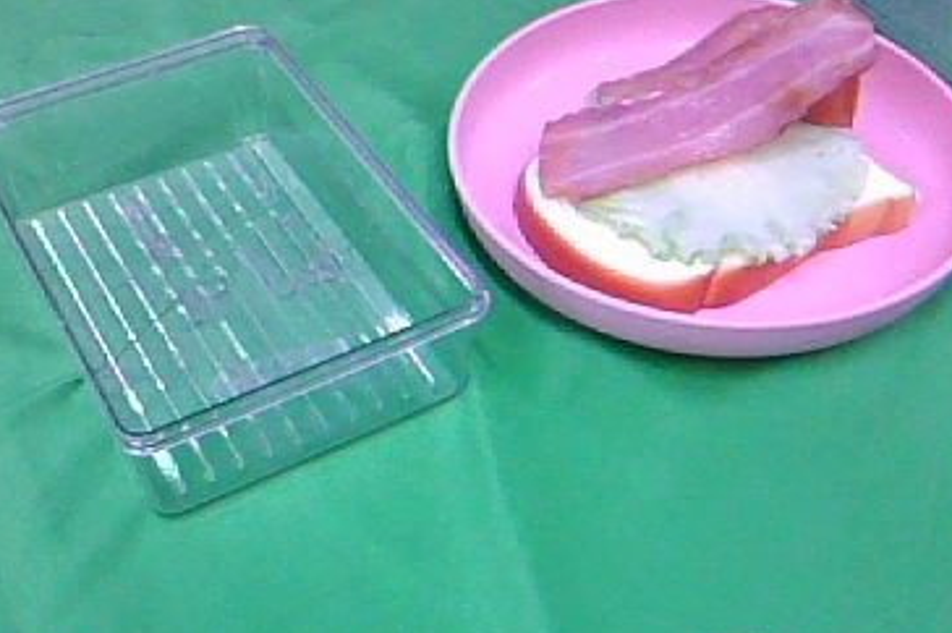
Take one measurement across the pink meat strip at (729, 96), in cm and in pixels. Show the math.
True size ≈ 14.4 cm
Endpoints: (544, 187), (873, 26)
Size in pixels = √((873 - 544)² + (187 - 26)²) = 366 px
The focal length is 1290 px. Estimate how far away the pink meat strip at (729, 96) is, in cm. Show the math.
Distance = focal length × true size / size in pixels = 1290 × 14.4 / 366 = 50.8 cm
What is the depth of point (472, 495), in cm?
44.0
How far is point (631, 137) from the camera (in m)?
0.501
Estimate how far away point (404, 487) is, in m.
0.443
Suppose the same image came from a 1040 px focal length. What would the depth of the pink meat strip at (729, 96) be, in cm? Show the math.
Distance = focal length × true size / size in pixels = 1040 × 14.4 / 366 = 40.9 cm
